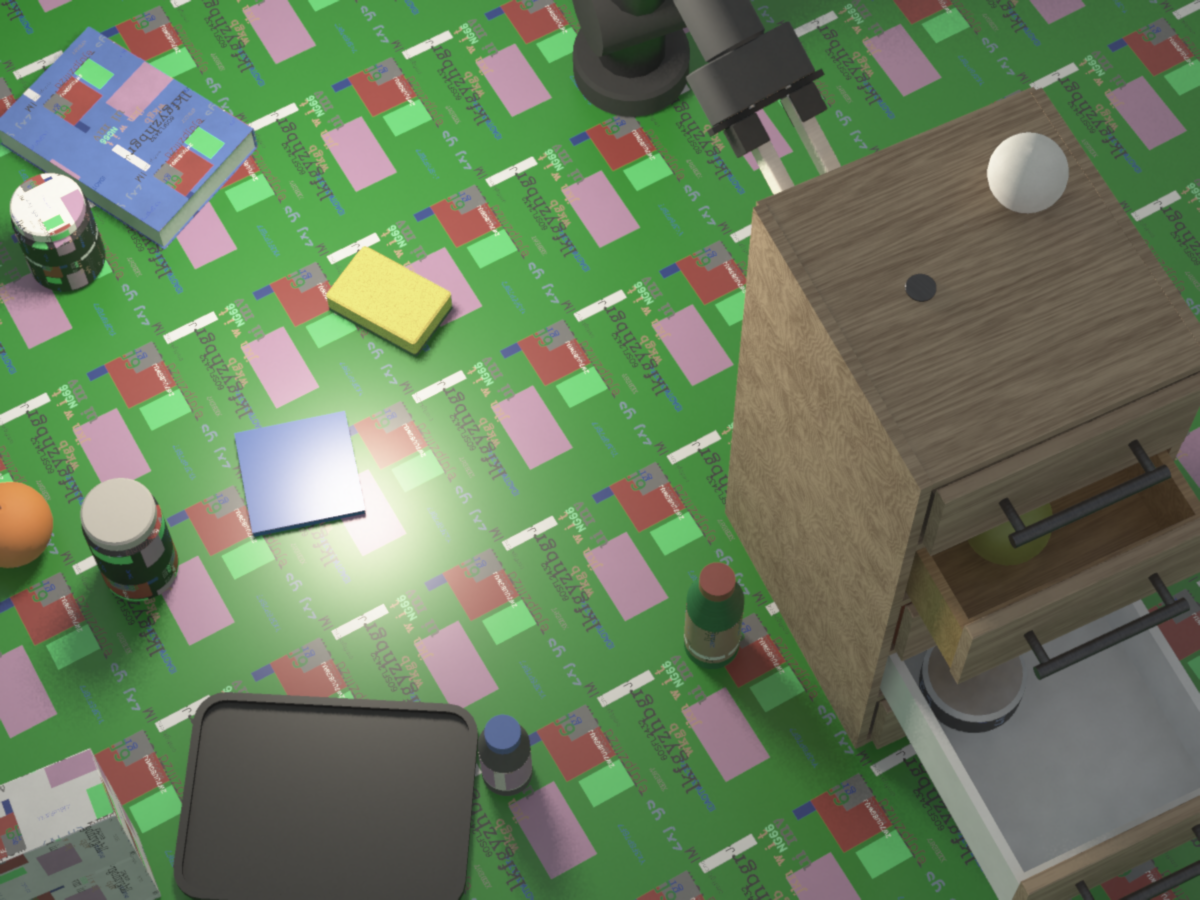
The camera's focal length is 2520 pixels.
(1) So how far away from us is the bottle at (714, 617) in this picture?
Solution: The camera is 2.11 m from the bottle at (714, 617).
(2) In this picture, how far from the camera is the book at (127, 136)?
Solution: It's about 2.42 m away.
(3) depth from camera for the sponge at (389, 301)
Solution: Depth: 2.34 m.
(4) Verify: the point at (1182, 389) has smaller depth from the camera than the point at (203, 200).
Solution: yes
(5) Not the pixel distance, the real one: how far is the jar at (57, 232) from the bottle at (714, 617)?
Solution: roughly 0.70 m
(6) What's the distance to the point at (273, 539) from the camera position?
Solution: Around 2.27 m.
